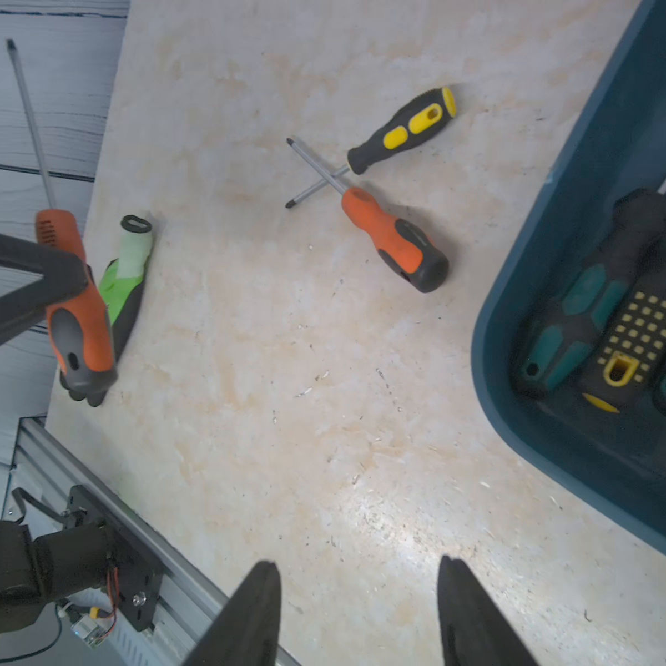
<question>Suppose wrapping paper unrolled sideways across the frame reached the orange-and-black screwdriver @ (76,320) first and the orange-handled screwdriver @ (406,248) second. Which edge, right or left, did it start at?</question>
<answer>left</answer>
<question>If the orange-and-black screwdriver @ (76,320) and the yellow-dotted black screwdriver @ (424,116) swapped places, on which side of the yellow-dotted black screwdriver @ (424,116) would the orange-and-black screwdriver @ (76,320) then be in the image, right or left?</question>
<answer>right</answer>
<question>If the screen darkens row by row starting at the top, which of the orange-handled screwdriver @ (406,248) or the yellow-dotted black screwdriver @ (424,116) goes dark first?</question>
<answer>the yellow-dotted black screwdriver</answer>
